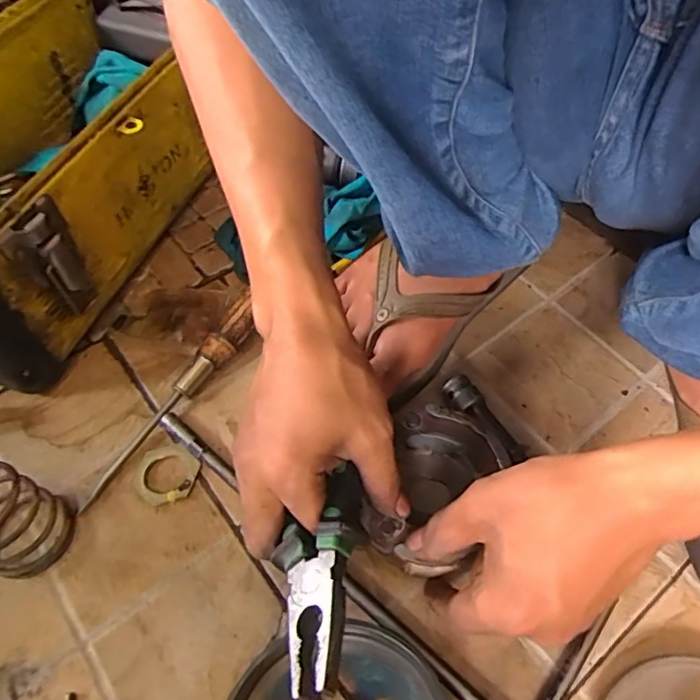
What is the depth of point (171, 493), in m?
0.371
